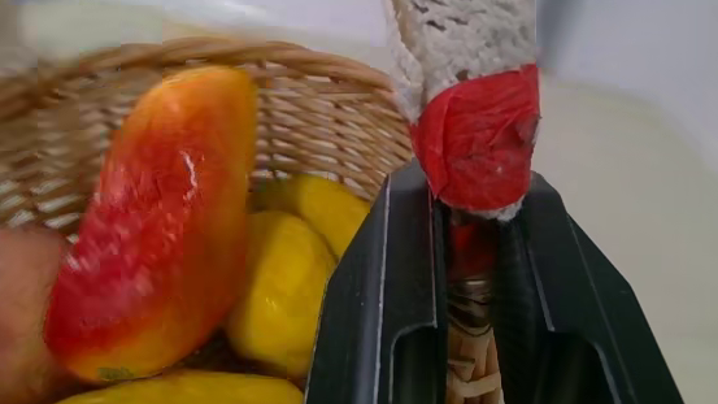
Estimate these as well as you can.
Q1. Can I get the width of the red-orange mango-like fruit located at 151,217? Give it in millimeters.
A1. Maybe 50 mm.

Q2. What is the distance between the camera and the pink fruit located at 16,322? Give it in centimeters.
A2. I'd say 15.5 cm.

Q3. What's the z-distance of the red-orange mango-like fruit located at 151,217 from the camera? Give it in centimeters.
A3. Somewhere near 14.9 cm.

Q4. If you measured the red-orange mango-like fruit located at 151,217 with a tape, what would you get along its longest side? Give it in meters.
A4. I'd guess 0.106 m.

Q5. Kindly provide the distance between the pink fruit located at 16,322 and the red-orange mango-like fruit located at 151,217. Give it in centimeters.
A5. 5.6 cm

